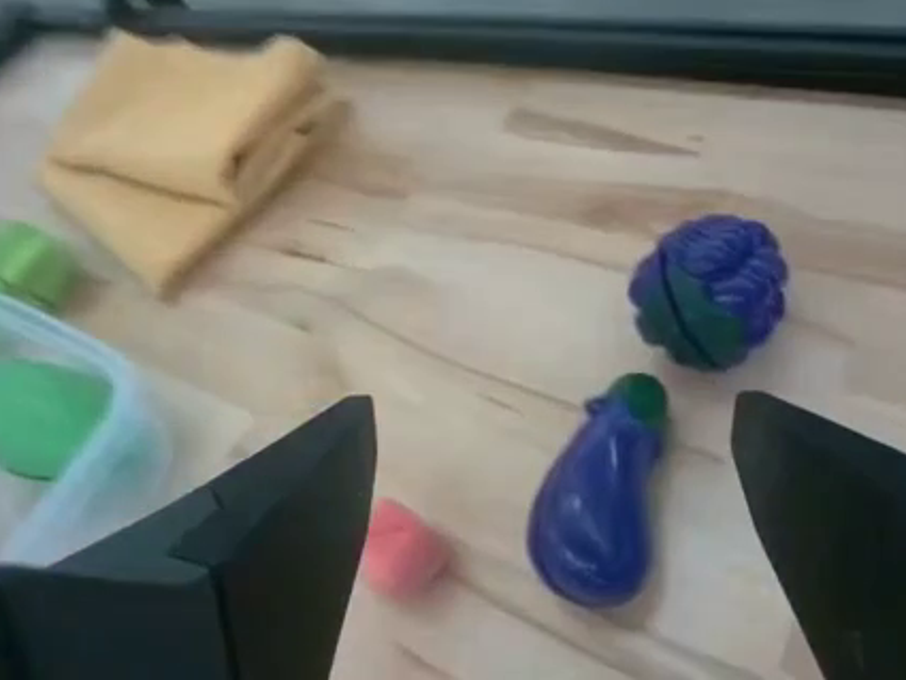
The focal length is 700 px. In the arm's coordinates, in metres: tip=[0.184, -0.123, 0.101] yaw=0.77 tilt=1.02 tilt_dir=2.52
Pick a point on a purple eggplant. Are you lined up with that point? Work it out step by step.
Purple eggplant: at (595, 502)
Where the gripper would land if it went straight down: (637, 586)
Offset right in the image ≈ -0.009 m
Offset up in the image ≈ 0.021 m
Image right, in the arm's axes = (cos(yaw), sin(yaw)) = (cos(0.77), sin(0.77)) = (0.718, 0.696)
Image up, in the arm's axes = (-sin(yaw), cos(yaw)) = (-0.696, 0.718)
Move = offset right * image right + offset up * image up = -0.009 * (0.718, 0.696) + 0.021 * (-0.696, 0.718) = (-0.021, 0.009) m
Goal = tip + move = (0.184, -0.123) + (-0.021, 0.009) = (0.163, -0.114) m
Distance to move = sqrt((-0.021)^2 + 0.009^2) = 0.023 m
Lined up (within 0.02 m)? 0.023 >= 0.02, so no
